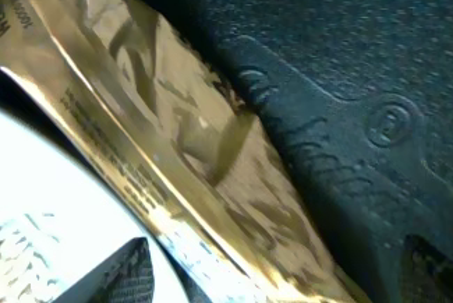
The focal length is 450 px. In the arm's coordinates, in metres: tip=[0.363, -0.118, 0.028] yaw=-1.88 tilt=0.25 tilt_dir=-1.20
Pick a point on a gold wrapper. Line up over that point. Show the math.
Gold wrapper: pixel (91, 50)
Going straight down, the gripper lands at: (261, 214)
Offset right in the image ≈ -0.036 m
Offset up in the image ≈ 0.041 m
Image right, in the arm's axes = (cos(yaw), sin(yaw)) = (cos(-1.88), sin(-1.88)) = (-0.304, -0.953)
Image up, in the arm's axes = (-sin(yaw), cos(yaw)) = (0.953, -0.304)
Move = offset right · image right + offset up · image up = -0.036 · (-0.304, -0.953) + 0.041 · (0.953, -0.304) = (0.050, 0.022) m
Goal = tip + move = (0.363, -0.118) + (0.050, 0.022) = (0.413, -0.096) m
Length of the move = √(0.050² + 0.022²) = 0.055 m
Lined up before the move (within 0.02 m)? 0.055 ≥ 0.02, so no
